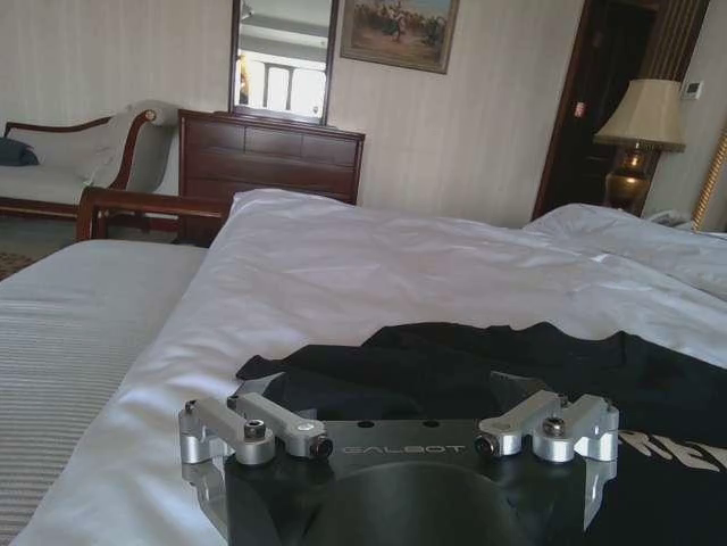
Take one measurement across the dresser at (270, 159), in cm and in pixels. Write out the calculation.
Real size ~ 113.2 cm
Edges: (180, 153), (359, 166)
Apparent size = sqrt((359 - 180)**2 + (166 - 153)**2) = 179 px
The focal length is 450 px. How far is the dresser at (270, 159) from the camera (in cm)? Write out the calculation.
Depth = focal length * real size / apparent size = 450 * 113.2 / 179 = 284.6 cm
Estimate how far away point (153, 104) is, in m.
2.508
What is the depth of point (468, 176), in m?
3.590
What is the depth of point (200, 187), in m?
2.860
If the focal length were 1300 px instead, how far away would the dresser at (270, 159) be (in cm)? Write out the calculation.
Depth = focal length * real size / apparent size = 1300 * 113.2 / 179 = 822.1 cm
